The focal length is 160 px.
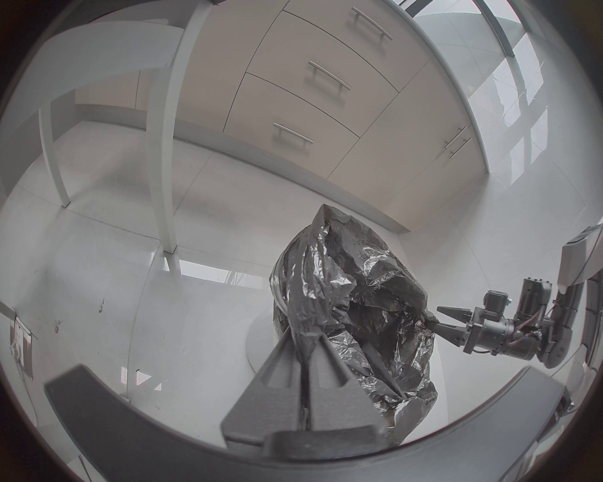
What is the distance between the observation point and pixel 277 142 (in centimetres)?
53.3

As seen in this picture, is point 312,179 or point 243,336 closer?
point 243,336

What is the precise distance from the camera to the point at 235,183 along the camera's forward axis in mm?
537

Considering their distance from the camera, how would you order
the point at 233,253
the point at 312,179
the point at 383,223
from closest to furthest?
1. the point at 233,253
2. the point at 312,179
3. the point at 383,223

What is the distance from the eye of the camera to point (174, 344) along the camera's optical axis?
22.1 cm

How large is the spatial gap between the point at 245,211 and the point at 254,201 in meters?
0.07

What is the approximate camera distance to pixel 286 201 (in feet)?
2.07

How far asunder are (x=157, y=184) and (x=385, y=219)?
112.1 cm

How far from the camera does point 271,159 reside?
0.64 meters

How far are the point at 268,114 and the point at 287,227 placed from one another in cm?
39.1

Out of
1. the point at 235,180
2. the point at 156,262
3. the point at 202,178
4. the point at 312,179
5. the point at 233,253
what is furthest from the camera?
the point at 312,179

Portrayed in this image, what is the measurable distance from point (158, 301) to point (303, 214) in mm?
542

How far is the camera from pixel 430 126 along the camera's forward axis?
1.503 feet

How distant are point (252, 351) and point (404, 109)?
0.86m

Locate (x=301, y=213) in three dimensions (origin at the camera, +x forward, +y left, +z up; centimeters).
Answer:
(63.9, 0.0, 11.0)

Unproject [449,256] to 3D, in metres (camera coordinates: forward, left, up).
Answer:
(0.762, -0.887, -0.089)

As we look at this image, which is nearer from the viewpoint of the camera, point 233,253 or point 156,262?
point 156,262

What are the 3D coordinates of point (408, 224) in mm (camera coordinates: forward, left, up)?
(962, -712, 111)

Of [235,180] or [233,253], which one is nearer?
[233,253]

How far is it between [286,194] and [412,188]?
64.5 cm

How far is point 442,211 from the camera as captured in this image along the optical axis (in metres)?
0.85

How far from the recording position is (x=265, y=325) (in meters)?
0.34

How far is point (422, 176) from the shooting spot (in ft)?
2.16
